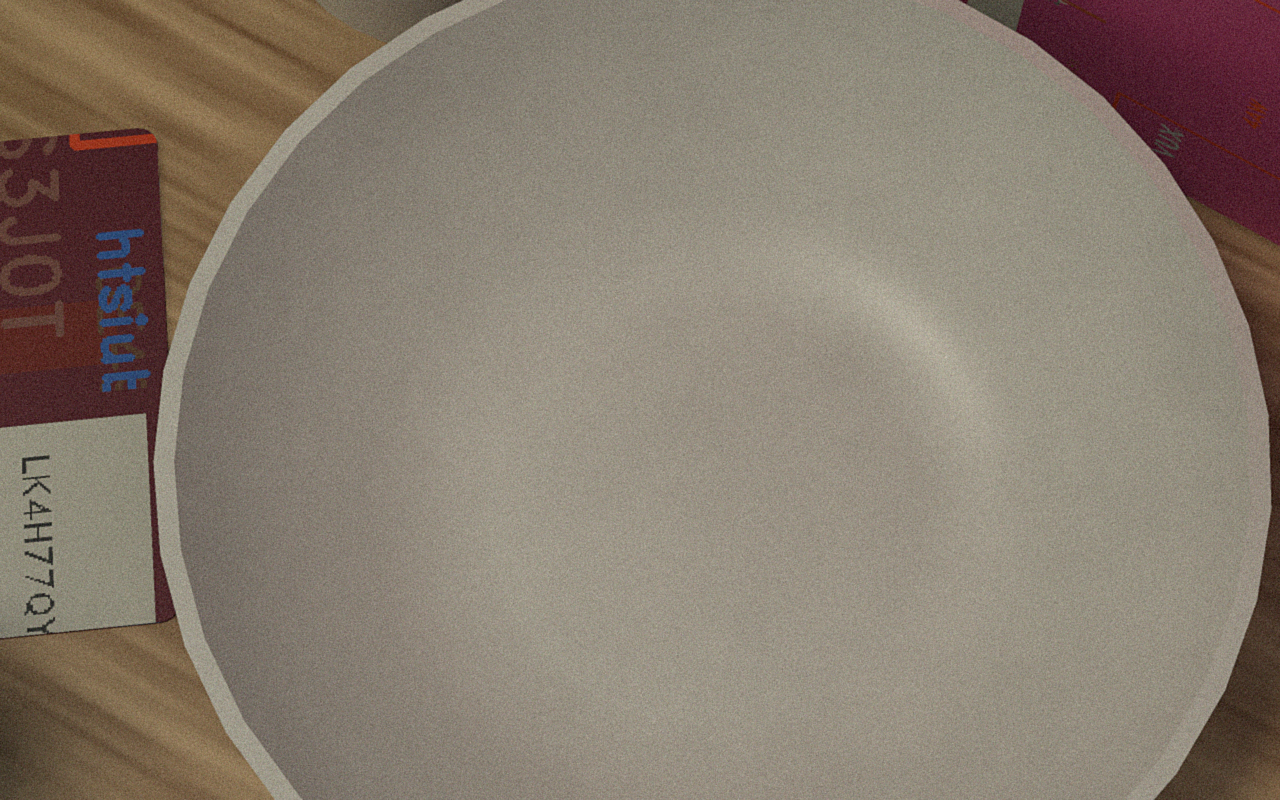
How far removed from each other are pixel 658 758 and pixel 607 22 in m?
0.12

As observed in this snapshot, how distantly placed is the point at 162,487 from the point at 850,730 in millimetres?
111

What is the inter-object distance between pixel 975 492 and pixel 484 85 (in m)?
0.10

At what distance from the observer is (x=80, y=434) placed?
45.3 cm

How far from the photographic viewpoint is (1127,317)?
0.43m

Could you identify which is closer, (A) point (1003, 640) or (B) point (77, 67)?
(A) point (1003, 640)

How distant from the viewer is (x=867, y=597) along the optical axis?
17.29 inches

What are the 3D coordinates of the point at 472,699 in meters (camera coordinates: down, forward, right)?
(0.046, 0.431, -0.026)

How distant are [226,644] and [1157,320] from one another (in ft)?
0.49

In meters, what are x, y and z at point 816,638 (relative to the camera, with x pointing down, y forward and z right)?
(0.037, 0.437, 0.027)

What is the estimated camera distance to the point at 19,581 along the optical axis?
44.4 cm

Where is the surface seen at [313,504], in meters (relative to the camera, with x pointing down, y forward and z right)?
(0.016, 0.433, -0.050)

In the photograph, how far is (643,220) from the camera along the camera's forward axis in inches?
18.01

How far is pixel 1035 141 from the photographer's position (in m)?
0.44

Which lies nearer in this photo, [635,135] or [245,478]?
[245,478]

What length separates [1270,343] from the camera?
1.501 ft

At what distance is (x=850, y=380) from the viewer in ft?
1.48

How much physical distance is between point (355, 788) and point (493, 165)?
0.10 meters

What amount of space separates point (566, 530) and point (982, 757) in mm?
74

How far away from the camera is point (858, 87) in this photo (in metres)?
0.45
